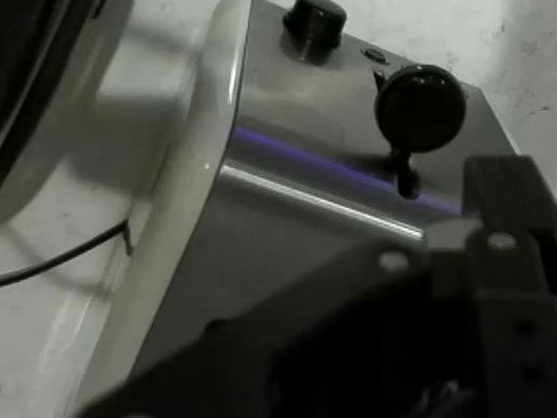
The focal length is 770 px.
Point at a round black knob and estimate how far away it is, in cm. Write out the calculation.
Location: (419, 102)
Opposite edges: (375, 110), (465, 110)
Apparent span = 465 - 375 = 90 px
True span ~ 3.1 cm
Distance from the camera = focal length * true span / apparent span = 770 * 3.1 / 90 = 26.5 cm
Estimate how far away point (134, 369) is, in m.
0.260
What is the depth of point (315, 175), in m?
0.253
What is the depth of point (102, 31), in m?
0.406
